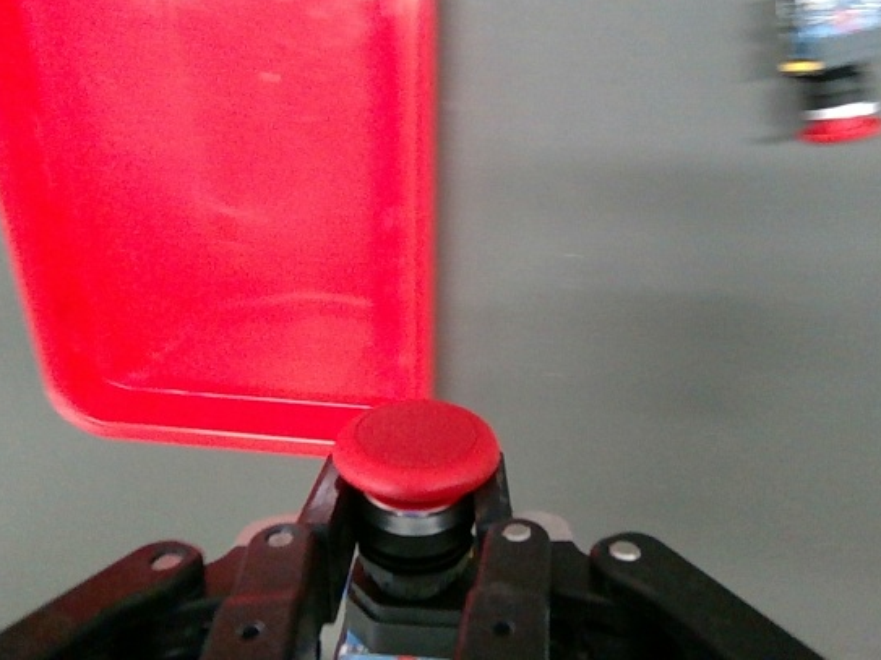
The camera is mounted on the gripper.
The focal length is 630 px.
Prompt: Could you tell me the width of the red-capped button?
Response: 38 mm

Prompt: depth of the red tray
Response: 386 mm

Prompt: Let me know the depth of the red-capped button.
Response: 137 mm

